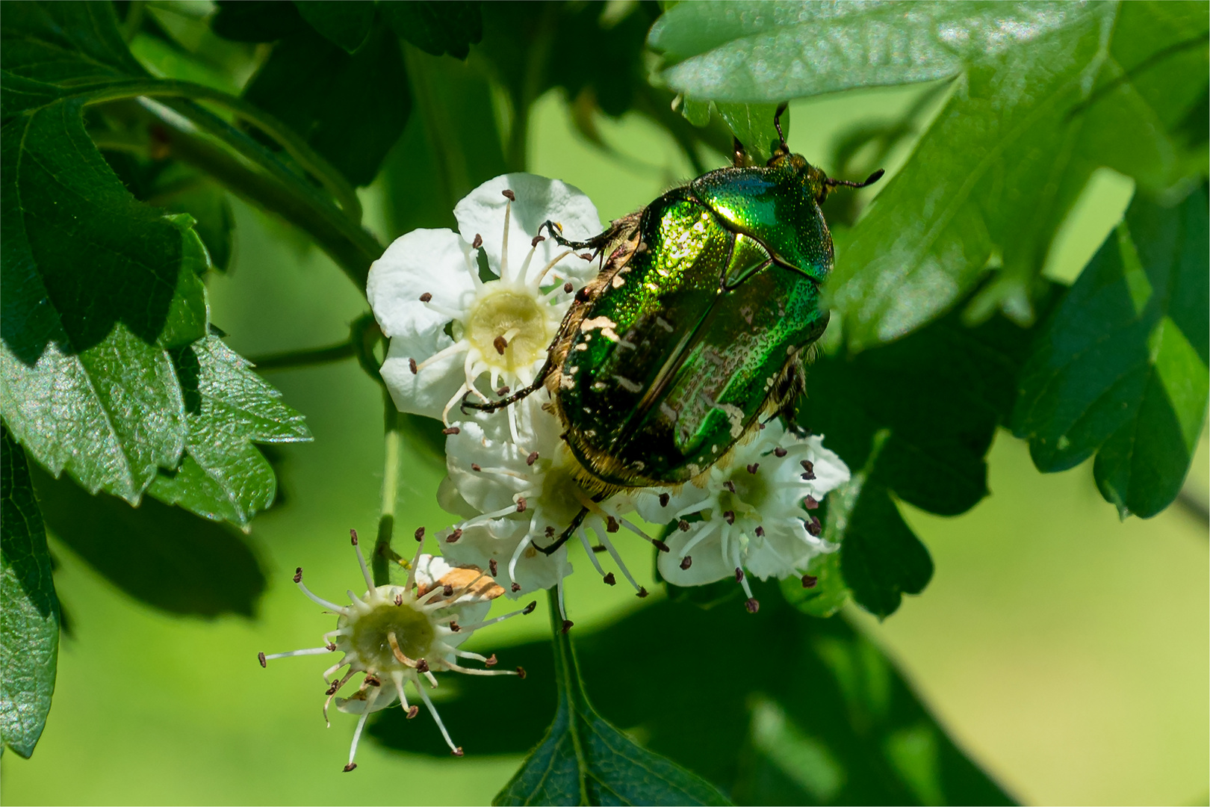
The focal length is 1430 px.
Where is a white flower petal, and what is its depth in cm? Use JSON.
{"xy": [529, 220], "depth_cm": 7.0}
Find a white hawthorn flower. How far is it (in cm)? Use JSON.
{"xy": [405, 637], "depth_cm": 6.9}
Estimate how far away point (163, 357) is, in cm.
6.5
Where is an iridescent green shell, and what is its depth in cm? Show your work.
Position in the image: (694, 323)
Opposite edges: (591, 476), (805, 164)
Apparent span = sqrt((805 - 591)^2 + (476 - 164)^2) = 378 px
Real span ≈ 1.7 cm
Depth = focal length * real span / apparent span = 1430 * 1.7 / 378 = 6.4 cm
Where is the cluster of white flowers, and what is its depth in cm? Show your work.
Position in the image: (526, 455)
Opposite edges: (454, 213), (570, 625)
Apparent span = sqrt((570 - 454)^2 + (625 - 213)^2) = 428 px
Real span ≈ 2.1 cm
Depth = focal length * real span / apparent span = 1430 * 2.1 / 428 = 7.0 cm
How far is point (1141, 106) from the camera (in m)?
0.062
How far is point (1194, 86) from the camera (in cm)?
6.2
